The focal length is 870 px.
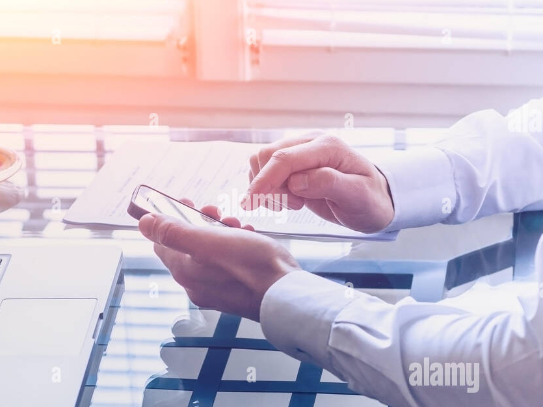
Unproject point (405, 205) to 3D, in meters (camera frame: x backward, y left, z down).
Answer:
(-1.02, -0.16, 0.00)

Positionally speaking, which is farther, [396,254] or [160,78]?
[160,78]

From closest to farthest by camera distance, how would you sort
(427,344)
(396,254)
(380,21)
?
1. (427,344)
2. (396,254)
3. (380,21)

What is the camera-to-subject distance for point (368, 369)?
0.72 meters

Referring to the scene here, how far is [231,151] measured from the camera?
1.21 m

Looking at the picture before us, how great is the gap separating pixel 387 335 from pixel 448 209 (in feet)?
1.14

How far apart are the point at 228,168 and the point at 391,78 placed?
0.66 metres

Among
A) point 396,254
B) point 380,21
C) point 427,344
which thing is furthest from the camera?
point 380,21

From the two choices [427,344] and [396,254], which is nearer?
[427,344]

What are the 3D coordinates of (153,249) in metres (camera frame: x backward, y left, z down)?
(-0.96, 0.13, 0.05)

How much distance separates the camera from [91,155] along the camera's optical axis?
1234mm

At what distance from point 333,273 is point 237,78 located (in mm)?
859

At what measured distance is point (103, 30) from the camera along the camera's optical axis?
1.70 m

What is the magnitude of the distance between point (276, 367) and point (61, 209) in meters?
0.42

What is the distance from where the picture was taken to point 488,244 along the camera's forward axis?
100 cm

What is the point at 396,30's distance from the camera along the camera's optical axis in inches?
65.9

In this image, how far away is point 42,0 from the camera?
169cm

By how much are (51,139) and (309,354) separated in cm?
69

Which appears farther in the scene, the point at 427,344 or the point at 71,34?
the point at 71,34

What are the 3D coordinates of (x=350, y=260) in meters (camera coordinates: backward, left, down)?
(-0.96, -0.09, 0.06)

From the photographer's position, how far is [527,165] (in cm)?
109

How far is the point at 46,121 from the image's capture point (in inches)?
70.8

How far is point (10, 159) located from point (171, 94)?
0.63 meters
